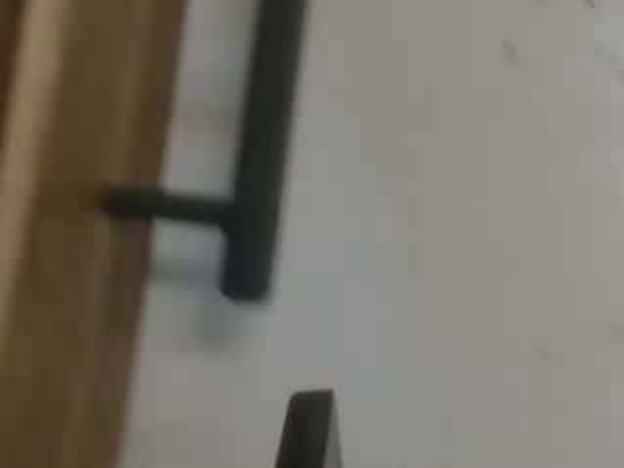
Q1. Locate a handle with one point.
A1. (268, 38)

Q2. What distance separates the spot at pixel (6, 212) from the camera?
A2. That's 318 millimetres.

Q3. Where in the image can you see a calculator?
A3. No calculator in view, so I can't say.

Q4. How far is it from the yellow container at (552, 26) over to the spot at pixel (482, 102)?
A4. I can't spot any yellow container.

